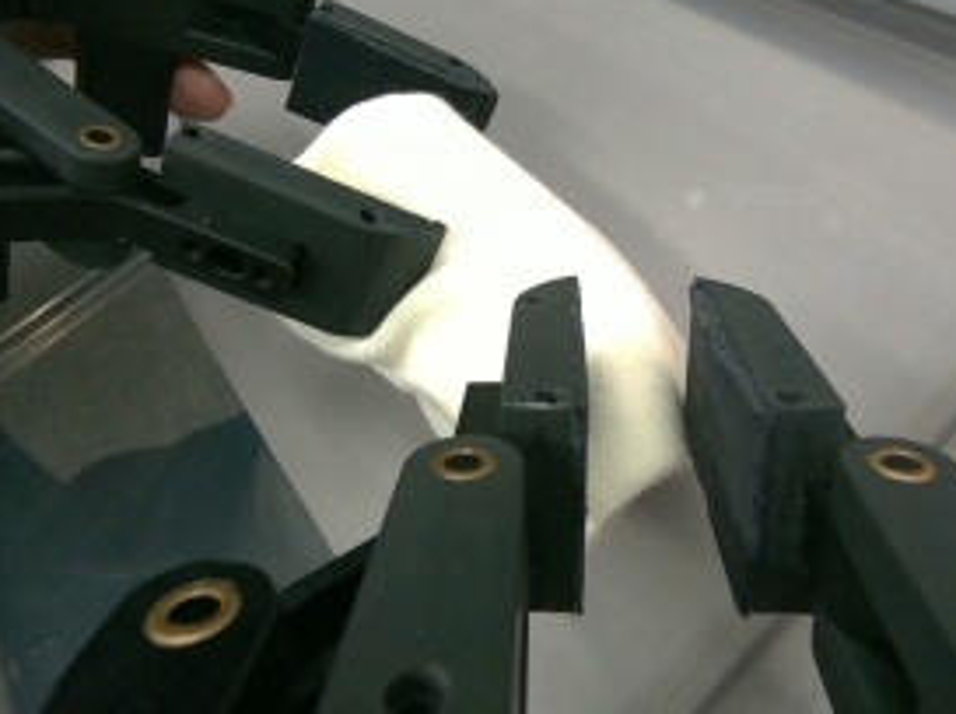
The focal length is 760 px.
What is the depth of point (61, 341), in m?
0.186
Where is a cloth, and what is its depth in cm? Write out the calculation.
Position in the image: (397, 148)
Edges: (418, 400), (574, 211)
Size in pixels = √((574 - 418)² + (400 - 211)²) = 245 px
Actual size ≈ 3.5 cm
Distance from the camera = focal length · actual size / size in pixels = 760 · 3.5 / 245 = 10.9 cm
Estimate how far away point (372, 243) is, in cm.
9.1
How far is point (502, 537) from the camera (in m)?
0.057
